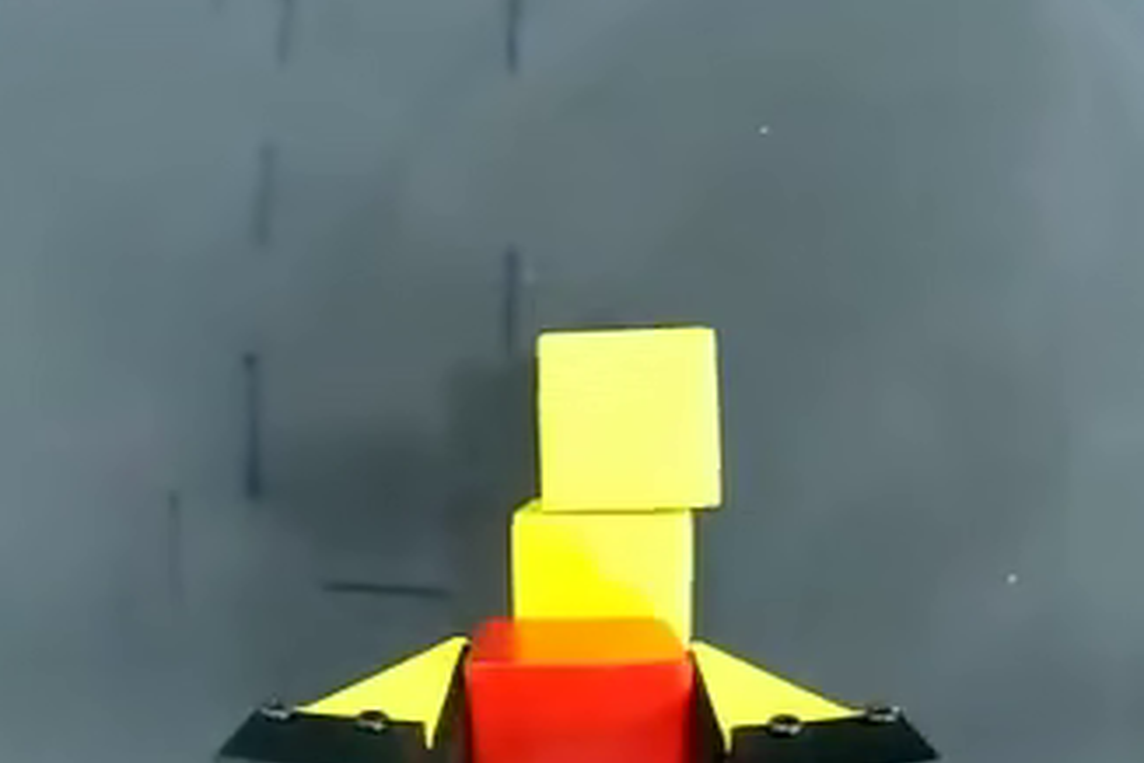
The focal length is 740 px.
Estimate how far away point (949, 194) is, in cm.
21.1
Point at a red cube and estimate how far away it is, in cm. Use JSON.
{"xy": [578, 740], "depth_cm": 9.6}
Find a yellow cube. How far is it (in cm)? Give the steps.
Location: (631, 393)
Edges: (629, 330), (629, 509)
Apparent span = 509 - 330 = 179 px
Physical span ~ 3.0 cm
Distance = focal length * physical span / apparent span = 740 * 3.0 / 179 = 12.4 cm
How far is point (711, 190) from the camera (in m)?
0.215
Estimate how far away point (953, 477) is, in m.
0.204
